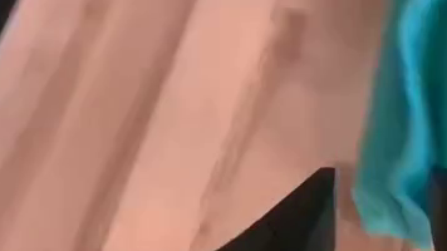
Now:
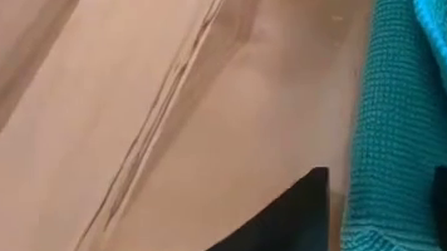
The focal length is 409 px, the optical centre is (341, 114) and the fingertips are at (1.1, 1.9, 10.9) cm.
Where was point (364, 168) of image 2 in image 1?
[375, 151]
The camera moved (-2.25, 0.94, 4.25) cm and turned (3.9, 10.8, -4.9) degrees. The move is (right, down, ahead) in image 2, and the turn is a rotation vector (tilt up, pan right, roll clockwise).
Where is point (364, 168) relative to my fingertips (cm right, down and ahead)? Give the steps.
Same point in image 1: (375, 151)
Lens distortion: small
Without the rotation = (375, 151) rotated by (-3.9, -10.8, 4.9) degrees = (293, 179)
Parallax in x = 293 - 364 = -71 px
Pixels from centre = 293 - 341 = -48 px
Depth = (focal length * move right - pixels from centre * move ahead) / parallax = (409 * (-2.25) - (-48) * 4.25) / (-71) = (-920.25 - (-204)) / (-71) = -716.25 / (-71) = 10.1 cm
Right of the camera = (x - centre x) * depth / focal length = (364 - 341) * 10.1 / 409 = 0.6 cm
Down from the camera = (y - centre y) * depth / focal length = (168 - 114) * 10.1 / 409 = 1.3 cm
Offset = (right, down, depth) - fingertips = (0.6, 1.3, 10.1) - (1.1, 1.9, 10.9) = (-0.5, -0.6, -0.8) cm
Between the fingers? yes
